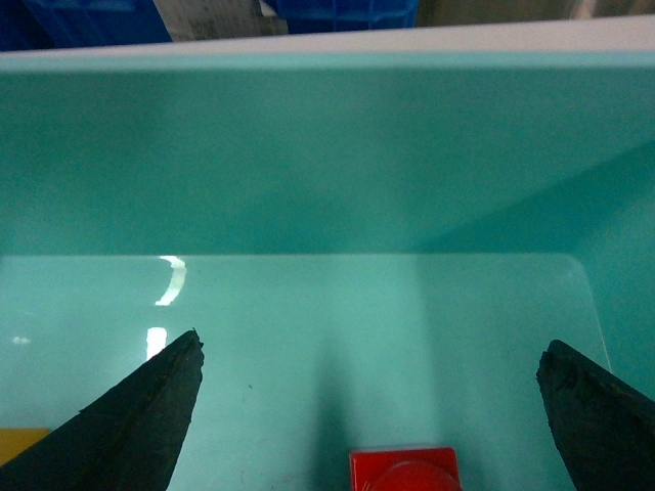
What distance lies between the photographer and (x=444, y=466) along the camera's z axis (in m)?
0.147

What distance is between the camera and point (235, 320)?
17.4 cm

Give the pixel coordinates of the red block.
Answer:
(404, 470)

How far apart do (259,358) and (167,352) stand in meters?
0.082

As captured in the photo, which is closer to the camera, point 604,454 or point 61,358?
point 604,454

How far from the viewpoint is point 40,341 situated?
6.82 inches

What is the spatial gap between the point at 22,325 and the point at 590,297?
0.800ft

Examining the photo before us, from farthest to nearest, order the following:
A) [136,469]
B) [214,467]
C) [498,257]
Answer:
[498,257], [214,467], [136,469]

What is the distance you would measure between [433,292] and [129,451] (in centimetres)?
13.4

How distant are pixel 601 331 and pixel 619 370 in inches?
0.65

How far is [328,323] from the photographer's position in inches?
6.79

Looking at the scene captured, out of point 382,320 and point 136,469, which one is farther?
point 382,320

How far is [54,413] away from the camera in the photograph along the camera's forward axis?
0.527 ft

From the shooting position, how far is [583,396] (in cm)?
8.3

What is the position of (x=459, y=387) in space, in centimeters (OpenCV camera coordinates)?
(5.0, 5.2, 16.2)

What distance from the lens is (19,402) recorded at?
0.164 meters

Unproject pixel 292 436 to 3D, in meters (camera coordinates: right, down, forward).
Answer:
(-0.015, 0.069, 0.155)

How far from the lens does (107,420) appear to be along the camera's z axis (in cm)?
6.9
